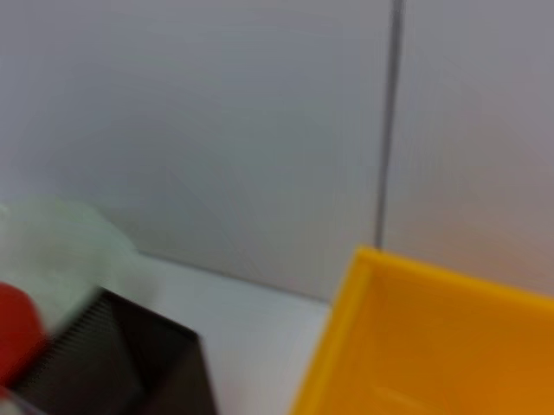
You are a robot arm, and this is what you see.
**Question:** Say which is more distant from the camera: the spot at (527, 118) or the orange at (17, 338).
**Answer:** the orange at (17, 338)

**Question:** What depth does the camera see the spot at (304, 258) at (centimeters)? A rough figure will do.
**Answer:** 40 cm

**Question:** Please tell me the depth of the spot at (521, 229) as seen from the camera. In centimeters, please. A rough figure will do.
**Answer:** 32 cm

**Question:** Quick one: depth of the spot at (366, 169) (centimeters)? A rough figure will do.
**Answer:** 33 cm

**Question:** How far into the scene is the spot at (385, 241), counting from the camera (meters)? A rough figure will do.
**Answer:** 0.36 m

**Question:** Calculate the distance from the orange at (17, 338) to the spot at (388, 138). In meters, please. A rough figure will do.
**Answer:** 0.28 m

